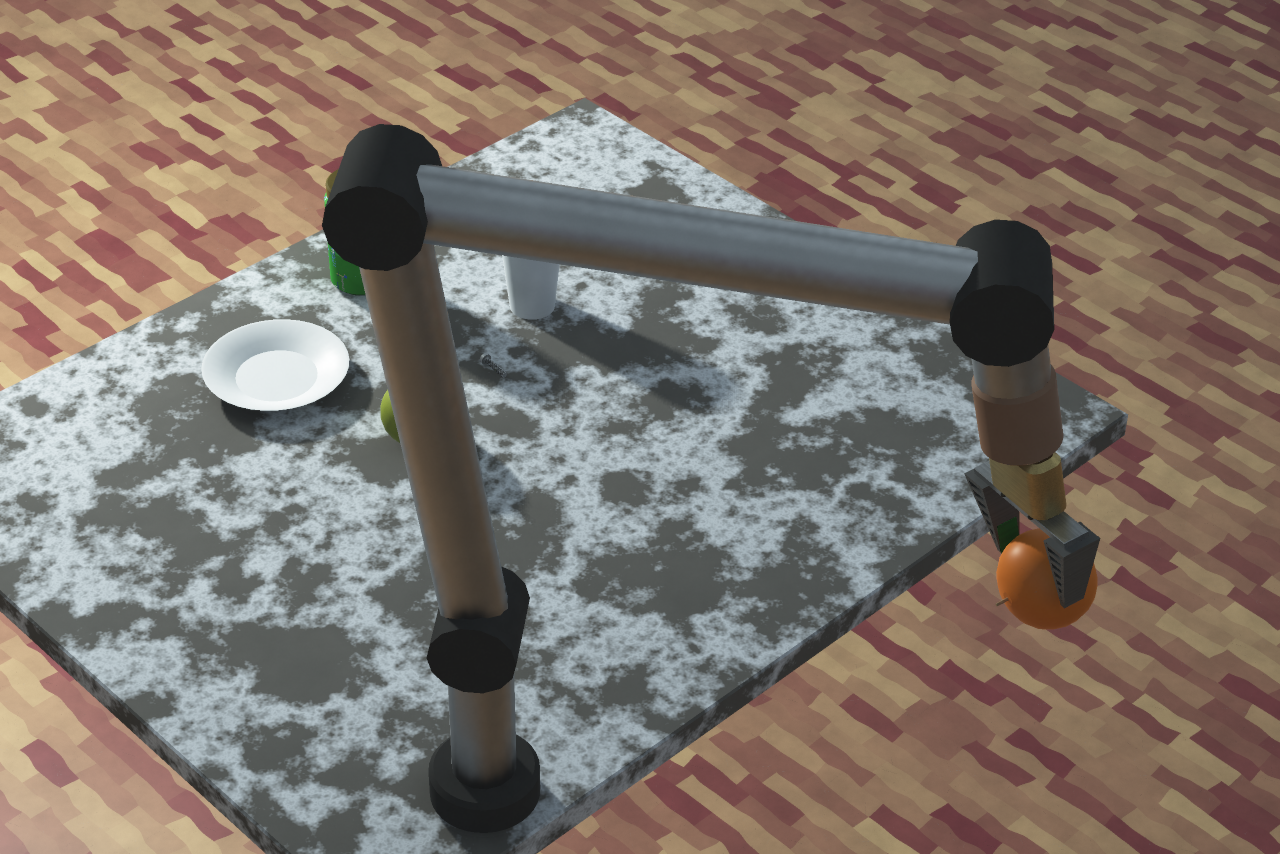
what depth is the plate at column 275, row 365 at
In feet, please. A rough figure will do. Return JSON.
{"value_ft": 8}
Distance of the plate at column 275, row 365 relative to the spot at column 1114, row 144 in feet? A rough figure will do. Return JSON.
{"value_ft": 8}
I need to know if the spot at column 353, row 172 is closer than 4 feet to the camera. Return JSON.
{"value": false}
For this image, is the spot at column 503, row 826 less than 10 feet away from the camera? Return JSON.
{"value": true}
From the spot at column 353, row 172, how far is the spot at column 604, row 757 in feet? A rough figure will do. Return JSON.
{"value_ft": 2}
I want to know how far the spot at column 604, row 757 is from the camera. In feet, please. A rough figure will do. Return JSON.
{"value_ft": 7}
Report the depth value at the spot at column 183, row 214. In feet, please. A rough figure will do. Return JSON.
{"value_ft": 14}
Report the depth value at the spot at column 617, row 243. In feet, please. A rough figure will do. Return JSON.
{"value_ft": 6}
